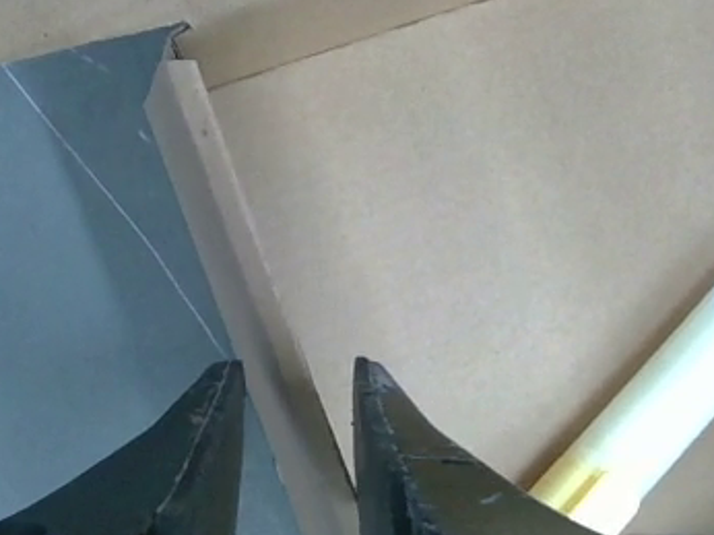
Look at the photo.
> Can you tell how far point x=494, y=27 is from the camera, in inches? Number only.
8
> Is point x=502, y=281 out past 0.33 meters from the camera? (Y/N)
N
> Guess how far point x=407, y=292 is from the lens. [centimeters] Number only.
21
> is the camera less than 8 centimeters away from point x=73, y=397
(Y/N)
N
